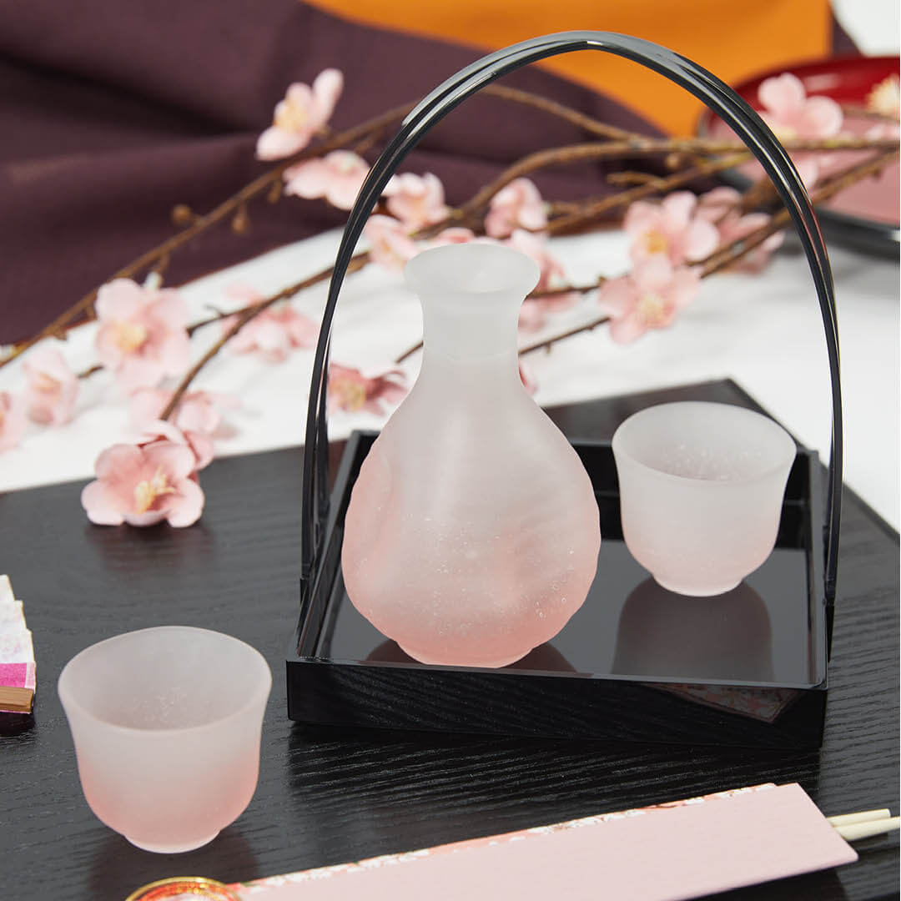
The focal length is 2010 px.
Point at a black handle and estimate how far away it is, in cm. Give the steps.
Position in the image: (472, 86)
Opposite edges: (324, 319), (792, 167)
Size in the image = √((792 − 324)² + (319 − 167)²) = 492 px
Real size ≈ 15.4 cm
Depth = focal length × real size ÷ size in the image = 2010 × 15.4 ÷ 492 = 62.9 cm
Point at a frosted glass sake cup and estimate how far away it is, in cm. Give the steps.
Position in the image: (168, 732)
Opposite edges: (164, 626), (169, 852)
Size in the image = √((169 − 164)² + (852 − 626)²) = 226 px
Real size ≈ 6.8 cm
Depth = focal length × real size ÷ size in the image = 2010 × 6.8 ÷ 226 = 60.5 cm
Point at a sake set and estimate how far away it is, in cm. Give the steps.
Position in the image: (531, 507)
Opposite edges: (439, 86), (628, 734)
Size in the image = √((628 − 439)² + (734 − 86)²) = 675 px
Real size ≈ 22.1 cm
Depth = focal length × real size ÷ size in the image = 2010 × 22.1 ÷ 675 = 65.8 cm
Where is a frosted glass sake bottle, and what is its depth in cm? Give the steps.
Position in the image: (471, 485)
Opposite edges: (468, 665), (471, 244)
Size in the image = √((471 − 468)² + (665 − 244)²) = 421 px
Real size ≈ 13.6 cm
Depth = focal length × real size ÷ size in the image = 2010 × 13.6 ÷ 421 = 64.9 cm
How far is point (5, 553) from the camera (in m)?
0.787
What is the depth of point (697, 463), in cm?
74.9
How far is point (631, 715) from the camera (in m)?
0.660
